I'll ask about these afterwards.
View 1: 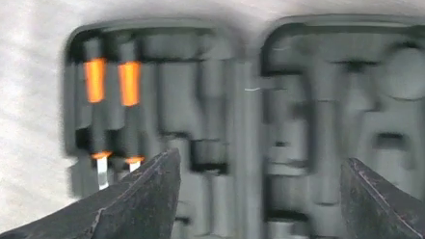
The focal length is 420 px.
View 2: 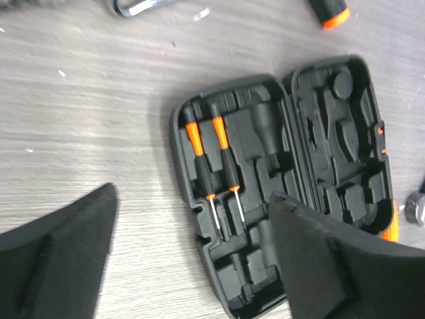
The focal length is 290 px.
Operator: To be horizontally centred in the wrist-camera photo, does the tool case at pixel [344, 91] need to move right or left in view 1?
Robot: left
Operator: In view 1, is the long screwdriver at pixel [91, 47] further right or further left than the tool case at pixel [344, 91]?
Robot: left
